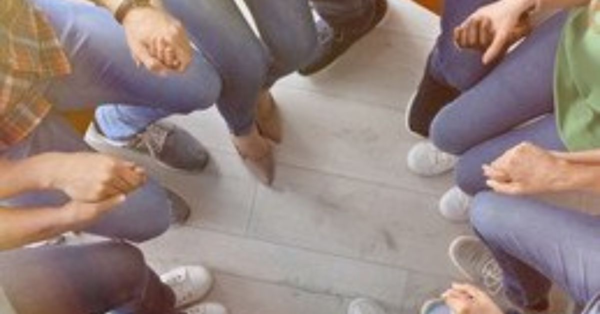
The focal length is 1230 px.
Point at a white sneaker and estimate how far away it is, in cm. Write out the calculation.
Pixel: (188, 284)
Endpoints: (161, 280), (212, 283)
Size in the image = √((212 − 161)² + (283 − 280)²) = 51 px
Actual size ≈ 11.7 cm
Distance = focal length × actual size / size in the image = 1230 × 11.7 / 51 = 282.2 cm
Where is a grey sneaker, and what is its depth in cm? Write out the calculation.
Pixel: (156, 146)
Endpoints: (85, 134), (207, 153)
Size in the image = √((207 − 85)² + (153 − 134)²) = 123 px
Actual size ≈ 29.1 cm
Distance = focal length × actual size / size in the image = 1230 × 29.1 / 123 = 291.0 cm
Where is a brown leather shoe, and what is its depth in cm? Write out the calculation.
Pixel: (257, 155)
Endpoints: (245, 135), (272, 183)
Size in the image = √((272 − 245)² + (183 − 135)²) = 55 px
Actual size ≈ 12.8 cm
Distance = focal length × actual size / size in the image = 1230 × 12.8 / 55 = 286.3 cm
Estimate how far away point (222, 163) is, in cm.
295.8
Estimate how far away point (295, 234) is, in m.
2.894
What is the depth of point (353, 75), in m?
3.032
